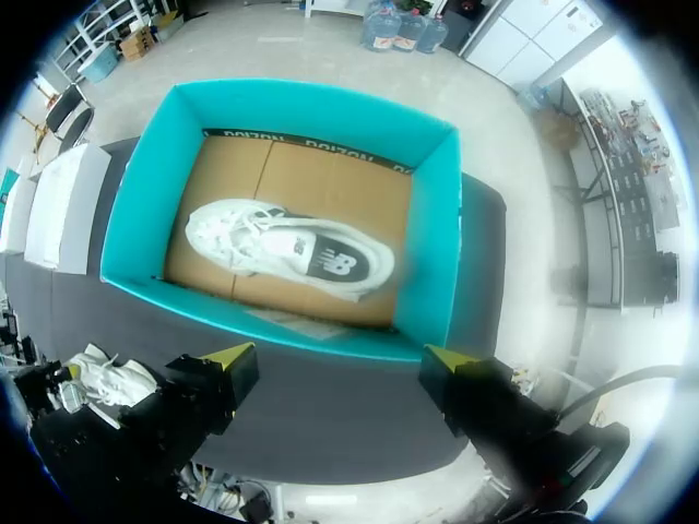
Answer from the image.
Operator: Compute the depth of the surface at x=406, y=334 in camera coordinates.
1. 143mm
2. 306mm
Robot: 2.
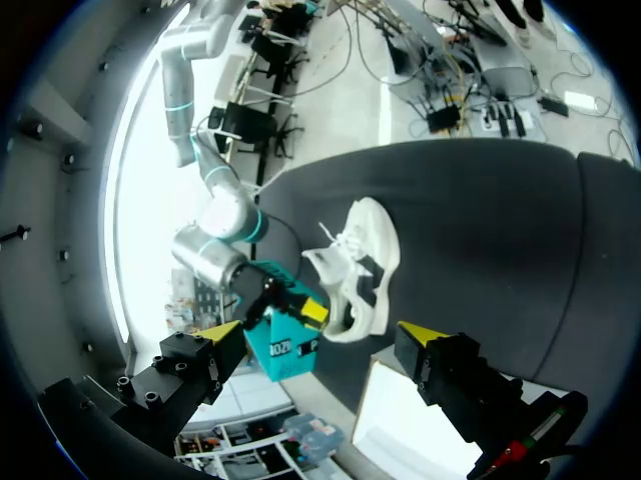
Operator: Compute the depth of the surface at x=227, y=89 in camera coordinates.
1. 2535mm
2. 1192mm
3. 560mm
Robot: 1.
